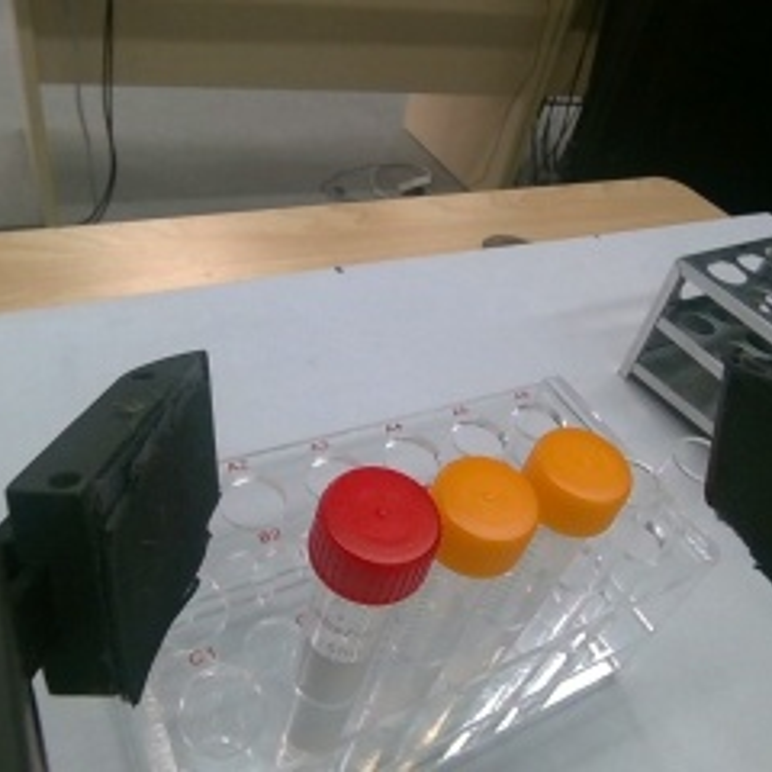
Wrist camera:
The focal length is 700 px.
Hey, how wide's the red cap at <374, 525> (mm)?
19 mm

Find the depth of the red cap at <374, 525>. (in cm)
11.1 cm

